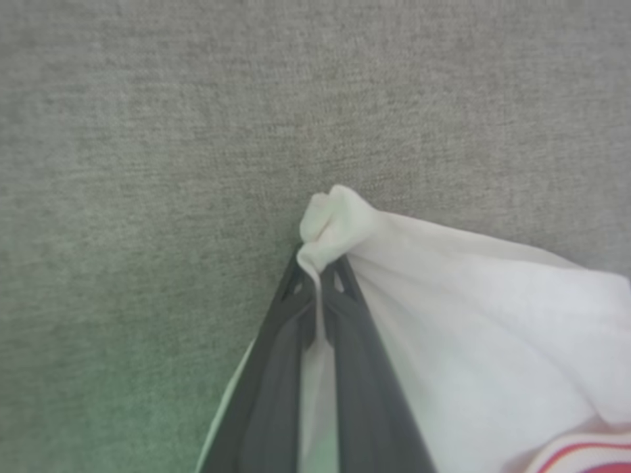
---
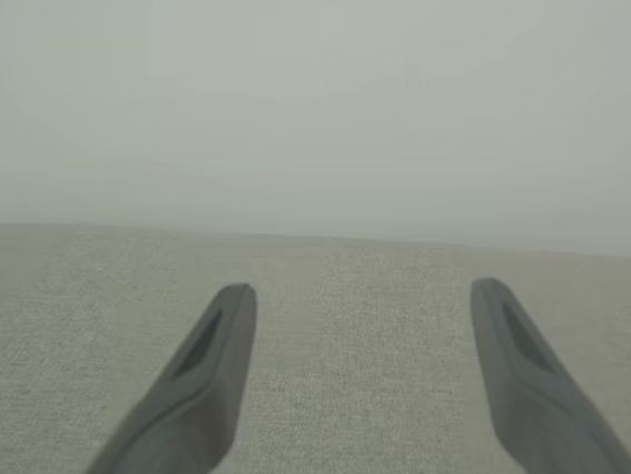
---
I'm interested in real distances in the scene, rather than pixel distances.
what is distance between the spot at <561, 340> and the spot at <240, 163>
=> 40.1 centimetres
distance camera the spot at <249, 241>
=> 45.5 centimetres
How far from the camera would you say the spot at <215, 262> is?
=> 41.8 centimetres
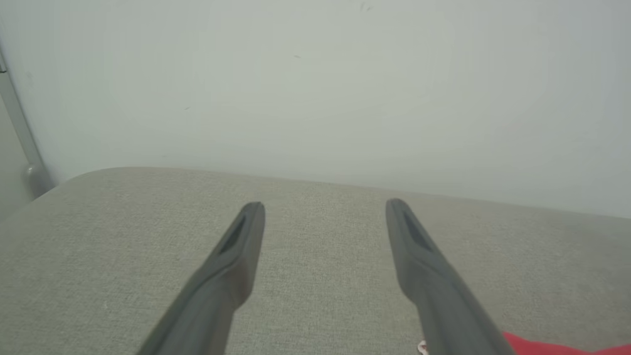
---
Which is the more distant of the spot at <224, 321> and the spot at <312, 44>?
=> the spot at <312, 44>
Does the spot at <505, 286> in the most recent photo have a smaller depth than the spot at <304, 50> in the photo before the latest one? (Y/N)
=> Y
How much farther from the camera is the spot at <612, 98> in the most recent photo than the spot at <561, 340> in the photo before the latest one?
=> 22.4 centimetres
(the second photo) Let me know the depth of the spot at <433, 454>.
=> 24.9 centimetres
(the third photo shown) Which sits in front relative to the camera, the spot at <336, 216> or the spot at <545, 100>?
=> the spot at <336, 216>
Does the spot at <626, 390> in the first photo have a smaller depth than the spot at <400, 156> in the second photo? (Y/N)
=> Y
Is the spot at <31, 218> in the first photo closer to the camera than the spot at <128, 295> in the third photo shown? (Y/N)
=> Y
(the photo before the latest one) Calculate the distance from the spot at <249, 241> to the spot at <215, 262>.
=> 4.5 centimetres
